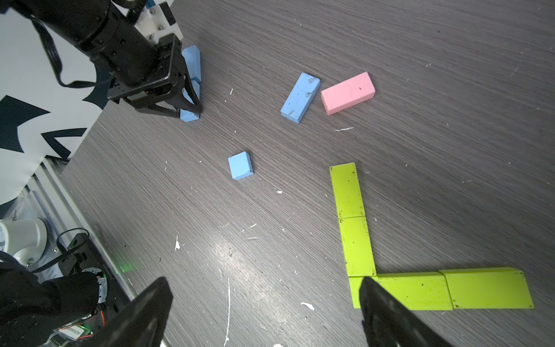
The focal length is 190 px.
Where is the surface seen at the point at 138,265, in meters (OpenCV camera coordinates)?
(-0.216, 0.140, 0.322)

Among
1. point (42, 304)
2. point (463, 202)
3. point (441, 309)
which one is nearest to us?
point (441, 309)

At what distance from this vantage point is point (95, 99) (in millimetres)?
426

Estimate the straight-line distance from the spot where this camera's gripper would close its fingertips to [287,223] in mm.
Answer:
168

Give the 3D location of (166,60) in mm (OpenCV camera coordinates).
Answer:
(-122, -127, 231)

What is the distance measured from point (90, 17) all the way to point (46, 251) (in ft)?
1.482

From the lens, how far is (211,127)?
1.068 ft

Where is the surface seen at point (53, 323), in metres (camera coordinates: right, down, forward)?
(-0.280, 0.179, 0.250)

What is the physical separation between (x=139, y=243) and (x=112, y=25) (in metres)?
0.289

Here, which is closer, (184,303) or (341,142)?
(341,142)

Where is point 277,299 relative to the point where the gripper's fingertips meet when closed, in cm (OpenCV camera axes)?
(1.1, 9.9, 15.3)

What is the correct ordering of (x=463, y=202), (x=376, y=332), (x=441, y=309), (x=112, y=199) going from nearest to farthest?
(x=376, y=332) < (x=441, y=309) < (x=463, y=202) < (x=112, y=199)

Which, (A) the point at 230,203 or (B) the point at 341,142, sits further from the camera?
(A) the point at 230,203

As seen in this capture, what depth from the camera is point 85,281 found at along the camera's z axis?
0.980 feet

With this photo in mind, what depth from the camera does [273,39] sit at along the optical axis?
1.046 ft

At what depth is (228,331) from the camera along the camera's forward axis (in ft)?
0.853

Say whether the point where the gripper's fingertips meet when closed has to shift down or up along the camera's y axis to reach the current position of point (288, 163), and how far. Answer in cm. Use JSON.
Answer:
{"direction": "up", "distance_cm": 6.5}

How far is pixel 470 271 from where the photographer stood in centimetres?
19.0

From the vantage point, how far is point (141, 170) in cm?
35.6

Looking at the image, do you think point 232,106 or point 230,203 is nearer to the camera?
point 230,203

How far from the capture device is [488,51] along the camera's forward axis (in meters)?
0.226

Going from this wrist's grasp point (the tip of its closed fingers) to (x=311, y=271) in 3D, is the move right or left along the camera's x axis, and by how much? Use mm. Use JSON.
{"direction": "right", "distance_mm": 53}

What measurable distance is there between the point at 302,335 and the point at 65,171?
54.7 centimetres

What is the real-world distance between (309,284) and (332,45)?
31.0 centimetres

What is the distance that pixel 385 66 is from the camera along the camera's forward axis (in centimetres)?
25.8

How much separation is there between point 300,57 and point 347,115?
0.116 m

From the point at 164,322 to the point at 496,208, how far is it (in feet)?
1.005
